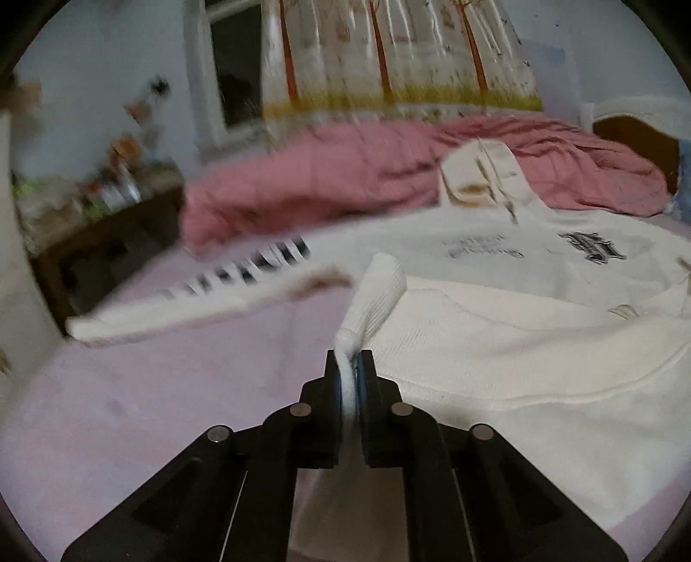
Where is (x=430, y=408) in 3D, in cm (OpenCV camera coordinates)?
(4.6, 6.3, 12.4)

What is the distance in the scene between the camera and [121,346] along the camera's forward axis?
26.8 cm

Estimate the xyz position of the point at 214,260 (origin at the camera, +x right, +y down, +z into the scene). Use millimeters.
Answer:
(-272, -59, 513)

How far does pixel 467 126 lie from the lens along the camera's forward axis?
670 mm

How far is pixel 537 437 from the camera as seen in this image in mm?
97

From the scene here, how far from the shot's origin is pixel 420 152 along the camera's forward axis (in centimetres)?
59.1

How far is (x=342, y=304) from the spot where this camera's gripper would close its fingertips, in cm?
15.3

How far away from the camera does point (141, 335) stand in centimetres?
28.2

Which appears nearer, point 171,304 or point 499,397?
point 499,397

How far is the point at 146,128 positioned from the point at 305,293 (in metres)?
1.648

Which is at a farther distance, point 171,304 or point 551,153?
point 551,153

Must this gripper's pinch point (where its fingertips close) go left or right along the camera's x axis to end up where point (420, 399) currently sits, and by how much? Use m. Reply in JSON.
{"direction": "right", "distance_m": 0.041}

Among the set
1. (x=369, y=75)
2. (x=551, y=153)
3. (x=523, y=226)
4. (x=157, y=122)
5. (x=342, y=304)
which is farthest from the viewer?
(x=157, y=122)

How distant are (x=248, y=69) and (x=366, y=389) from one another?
1694 mm

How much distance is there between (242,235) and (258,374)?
467mm

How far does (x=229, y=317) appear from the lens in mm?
298

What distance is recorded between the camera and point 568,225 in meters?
0.371

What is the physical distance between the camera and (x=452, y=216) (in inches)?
17.83

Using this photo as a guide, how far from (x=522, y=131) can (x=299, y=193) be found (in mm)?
756

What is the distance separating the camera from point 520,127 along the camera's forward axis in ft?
1.988

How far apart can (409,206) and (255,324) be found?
0.437 meters

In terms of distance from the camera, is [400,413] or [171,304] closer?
[400,413]

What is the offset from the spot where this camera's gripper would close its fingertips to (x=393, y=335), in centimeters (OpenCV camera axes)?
(3.1, -0.5, 3.0)

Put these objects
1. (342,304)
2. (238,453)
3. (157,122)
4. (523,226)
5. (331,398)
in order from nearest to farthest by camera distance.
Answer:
(238,453), (331,398), (342,304), (523,226), (157,122)

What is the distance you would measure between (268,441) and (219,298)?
0.920 ft

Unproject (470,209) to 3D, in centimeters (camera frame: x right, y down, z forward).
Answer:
(25.4, -15.6, 47.1)

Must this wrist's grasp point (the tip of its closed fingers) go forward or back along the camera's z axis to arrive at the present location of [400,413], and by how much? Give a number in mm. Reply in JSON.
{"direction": "back", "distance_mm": 59}
